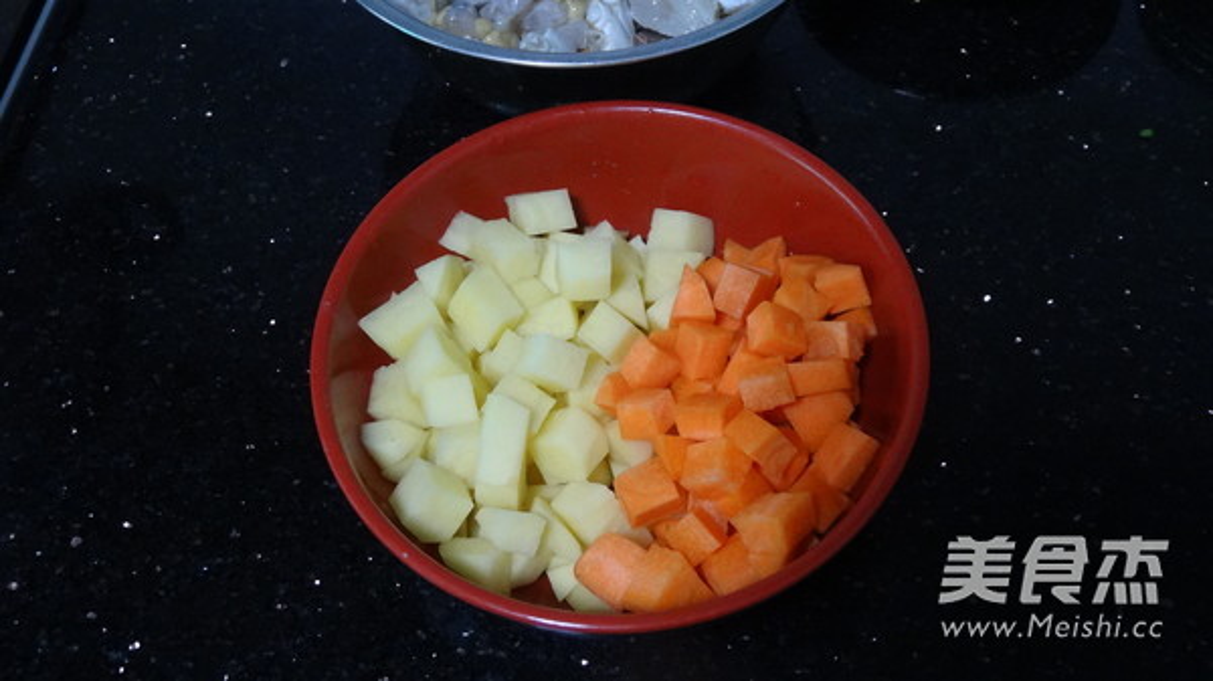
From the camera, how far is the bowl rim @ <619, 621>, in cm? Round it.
53 cm
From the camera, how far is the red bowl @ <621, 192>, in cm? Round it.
66 cm
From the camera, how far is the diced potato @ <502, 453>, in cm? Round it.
57 cm
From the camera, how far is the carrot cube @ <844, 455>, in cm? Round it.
57 cm
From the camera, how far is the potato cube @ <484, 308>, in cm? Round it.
61 cm
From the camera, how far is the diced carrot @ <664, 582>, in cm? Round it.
55 cm
